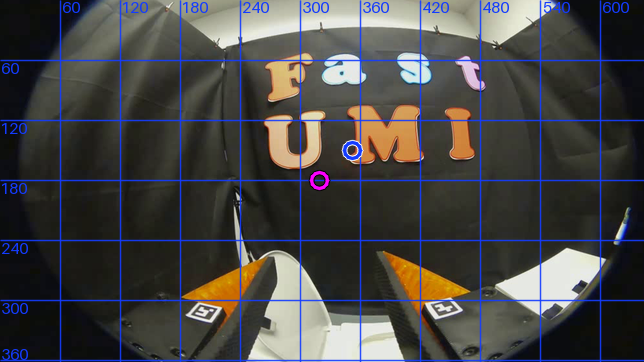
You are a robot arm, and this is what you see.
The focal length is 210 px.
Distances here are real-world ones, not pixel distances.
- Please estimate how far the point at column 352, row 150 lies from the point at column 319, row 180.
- Around 24.5 centimeters.
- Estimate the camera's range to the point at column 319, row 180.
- Around 108.1 centimeters.
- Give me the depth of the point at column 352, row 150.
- Around 102.9 centimeters.
